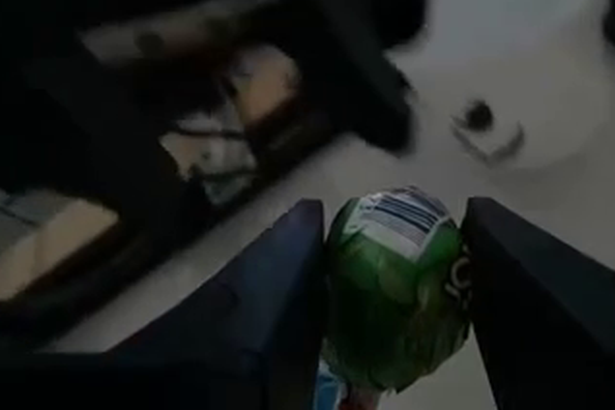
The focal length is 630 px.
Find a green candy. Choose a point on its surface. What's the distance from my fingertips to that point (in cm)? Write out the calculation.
Where the fingertips would meet: at (399, 222), depth: about 10.9 cm
Green candy: at (397, 254), depth: about 9.4 cm
Ahead = object depth - fingertip depth = 9.4 - 10.9 = -1.5 cm
Right of the fingertips: about -0.2 cm
Down from the fingertips: about 0.2 cm
Distance = sqrt(ahead^2 + right^2 + down^2) = sqrt((-1.5)^2 + (-0.2)^2 + 0.2^2) = 1.5 cm
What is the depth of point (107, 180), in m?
0.148
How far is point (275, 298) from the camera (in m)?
0.069
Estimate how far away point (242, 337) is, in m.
0.060
